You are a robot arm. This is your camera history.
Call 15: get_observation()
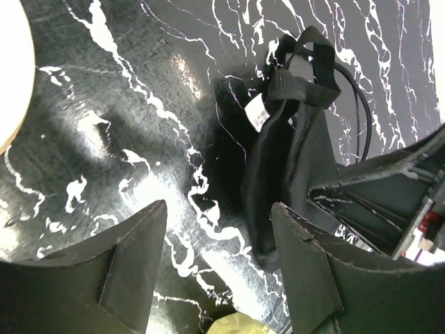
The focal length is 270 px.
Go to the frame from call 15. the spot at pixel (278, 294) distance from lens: 310 mm
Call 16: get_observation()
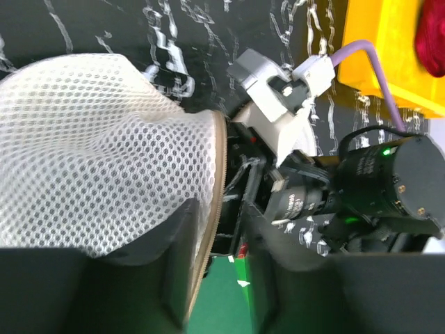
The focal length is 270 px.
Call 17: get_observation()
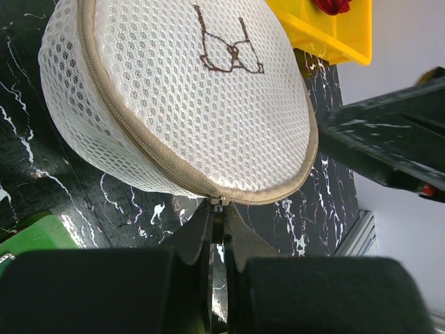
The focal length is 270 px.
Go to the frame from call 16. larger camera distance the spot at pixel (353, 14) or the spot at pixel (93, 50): the spot at pixel (353, 14)
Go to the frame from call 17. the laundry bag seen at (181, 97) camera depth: 123 mm
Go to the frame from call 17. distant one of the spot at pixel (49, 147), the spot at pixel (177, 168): the spot at pixel (49, 147)
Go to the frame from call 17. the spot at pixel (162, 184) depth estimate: 124 mm
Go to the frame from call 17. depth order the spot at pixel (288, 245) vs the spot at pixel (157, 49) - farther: the spot at pixel (288, 245)
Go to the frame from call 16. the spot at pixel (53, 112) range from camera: 175 mm
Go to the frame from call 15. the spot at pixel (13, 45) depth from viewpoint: 136 mm
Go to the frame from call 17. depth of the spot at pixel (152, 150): 107 mm
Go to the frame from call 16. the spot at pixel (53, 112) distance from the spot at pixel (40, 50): 58 mm
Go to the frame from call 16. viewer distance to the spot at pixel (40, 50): 195 mm
